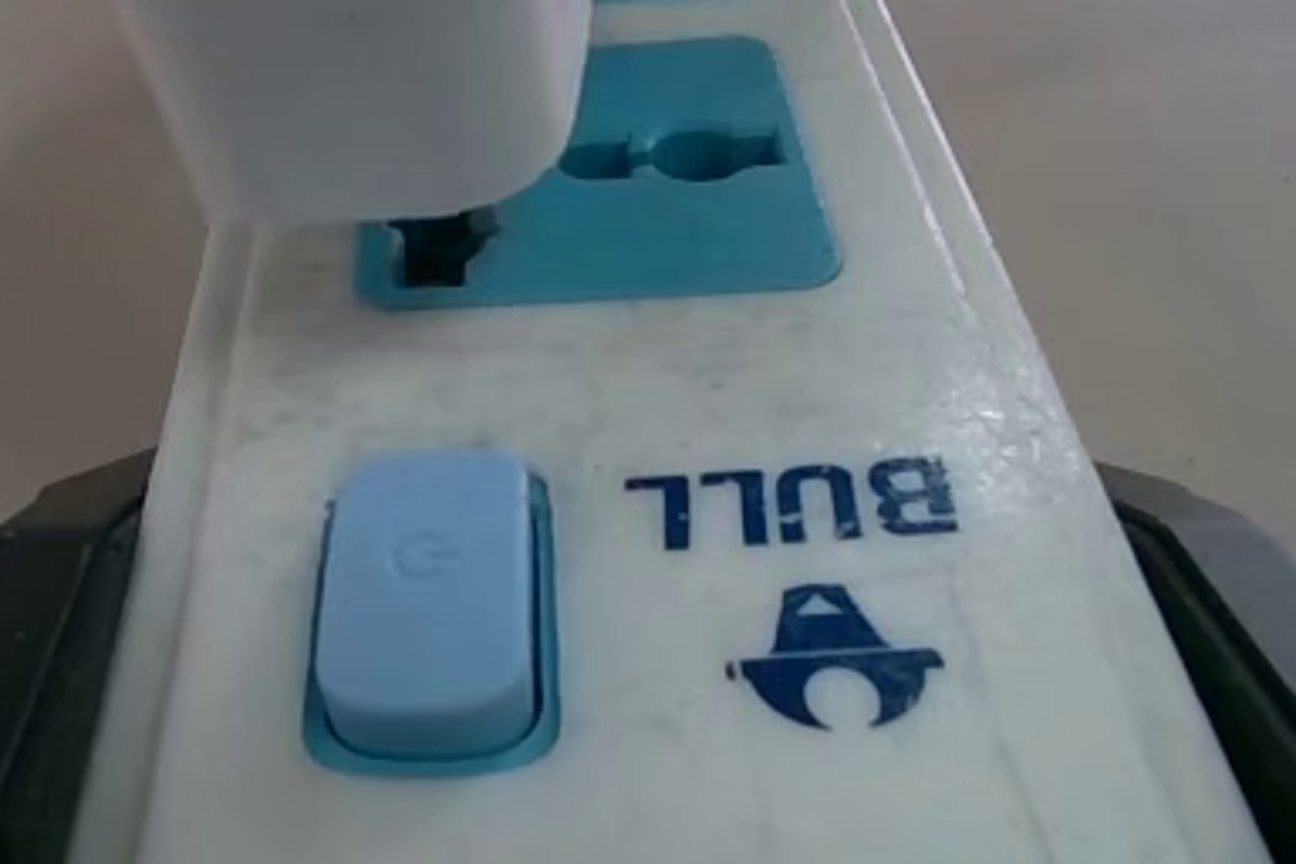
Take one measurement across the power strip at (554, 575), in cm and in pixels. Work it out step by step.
Actual span ≈ 5.7 cm
Endpoints: (88, 787), (1038, 356)
Span in the image = √((1038 − 88)² + (787 − 356)²) = 1043 px
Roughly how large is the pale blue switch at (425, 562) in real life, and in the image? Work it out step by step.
Actual span ≈ 1.6 cm
Endpoints: (425, 450), (425, 757)
Span in the image = 757 − 450 = 307 px
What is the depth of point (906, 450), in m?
0.073
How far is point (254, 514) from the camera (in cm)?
7.4
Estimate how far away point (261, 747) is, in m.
0.064
